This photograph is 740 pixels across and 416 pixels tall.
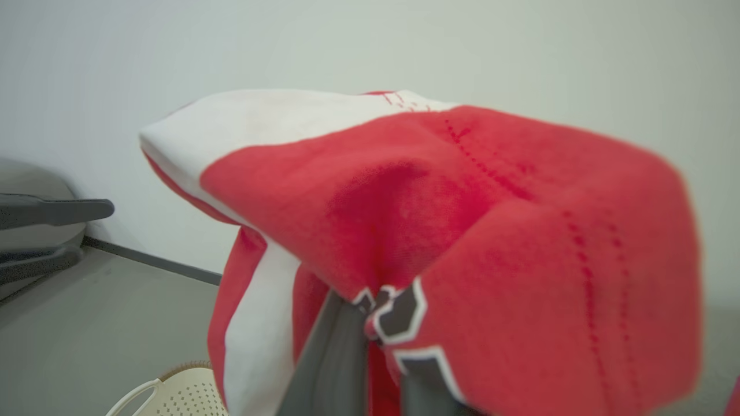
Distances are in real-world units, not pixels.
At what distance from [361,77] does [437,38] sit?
13.0 centimetres

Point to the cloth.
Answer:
[439, 231]

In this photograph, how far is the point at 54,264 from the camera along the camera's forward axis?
32.45 inches

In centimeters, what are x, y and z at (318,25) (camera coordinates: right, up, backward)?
(-8.2, 28.5, -45.3)

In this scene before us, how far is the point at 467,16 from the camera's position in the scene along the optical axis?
15.02 inches

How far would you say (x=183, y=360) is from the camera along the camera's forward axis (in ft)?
2.11

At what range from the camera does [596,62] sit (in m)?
0.35

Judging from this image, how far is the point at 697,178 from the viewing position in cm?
36.8

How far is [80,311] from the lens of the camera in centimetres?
74.6

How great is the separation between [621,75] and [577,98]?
52 mm

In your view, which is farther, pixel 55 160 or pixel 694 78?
pixel 55 160

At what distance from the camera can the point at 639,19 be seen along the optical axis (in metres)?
0.32

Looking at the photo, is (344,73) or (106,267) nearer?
(344,73)

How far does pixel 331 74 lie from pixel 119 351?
78.7 cm

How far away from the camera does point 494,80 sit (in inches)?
15.96

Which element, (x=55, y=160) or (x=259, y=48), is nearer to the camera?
(x=259, y=48)

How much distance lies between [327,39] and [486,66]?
9.78 inches

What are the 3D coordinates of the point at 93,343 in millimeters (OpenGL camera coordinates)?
(-669, -334, -665)
